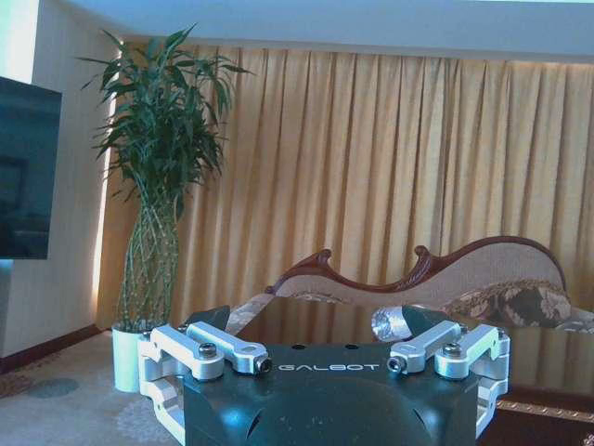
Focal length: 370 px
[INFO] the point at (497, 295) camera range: 1.82 metres.
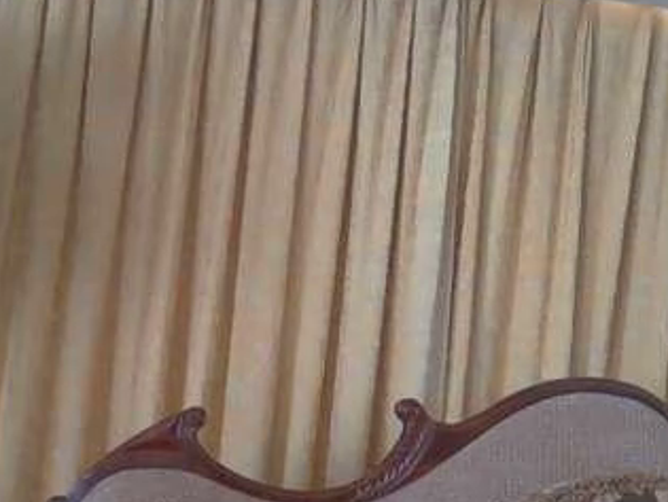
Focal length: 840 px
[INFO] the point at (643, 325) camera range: 2.86 metres.
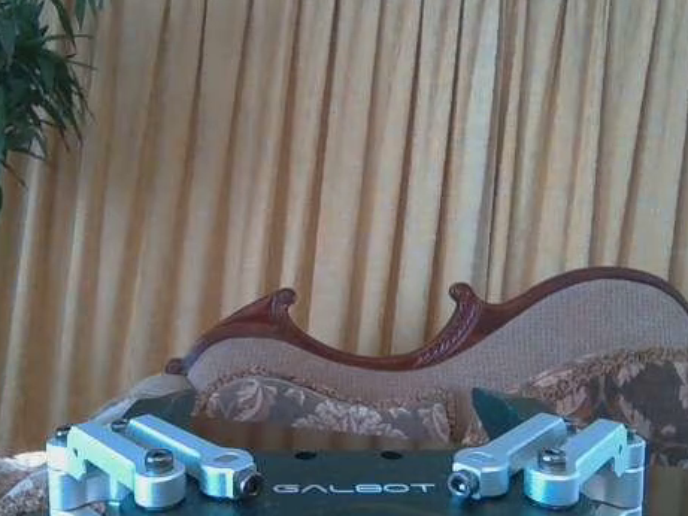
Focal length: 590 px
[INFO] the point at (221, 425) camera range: 0.63 metres.
